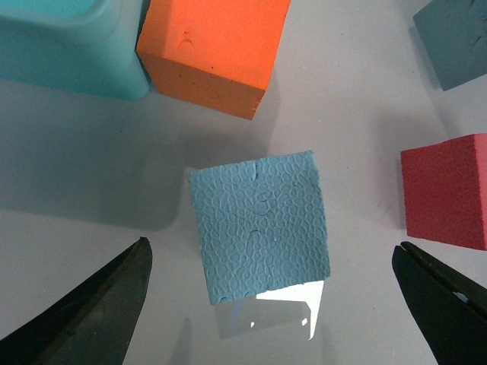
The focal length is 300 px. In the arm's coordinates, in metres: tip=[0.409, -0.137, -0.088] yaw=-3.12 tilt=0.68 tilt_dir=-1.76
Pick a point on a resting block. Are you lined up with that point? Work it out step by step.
Resting block: at (259, 209)
Going straight down, the gripper lands at: (252, 245)
Offset right in the picture ≈ 0.003 m
Offset up in the picture ≈ 0.015 m
Picture right, in the arm's axes = (cos(yaw), sin(yaw)) = (cos(-3.12), sin(-3.12)) = (-1.000, -0.022)
Picture up, in the arm's axes = (-sin(yaw), cos(yaw)) = (0.022, -1.000)
Move = offset right × picture right + offset up × picture up = 0.003 × (-1.000, -0.022) + 0.015 × (0.022, -1.000) = (-0.003, -0.015) m
Target = tip + move = (0.409, -0.137) + (-0.003, -0.015) = (0.406, -0.152) m
Length of the move = √((-0.003)² + (-0.015)²) = 0.015 m
Lined up (within 0.02 m)? 0.015 < 0.02, so yes
